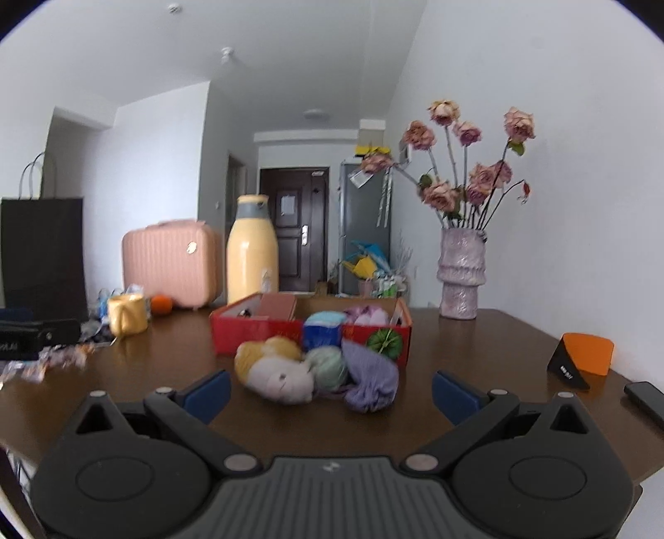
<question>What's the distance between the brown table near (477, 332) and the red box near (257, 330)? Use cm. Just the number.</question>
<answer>48.5</answer>
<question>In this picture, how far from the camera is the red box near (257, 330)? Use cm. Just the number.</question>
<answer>47.6</answer>
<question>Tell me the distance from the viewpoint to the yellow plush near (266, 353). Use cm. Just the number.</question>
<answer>37.6</answer>
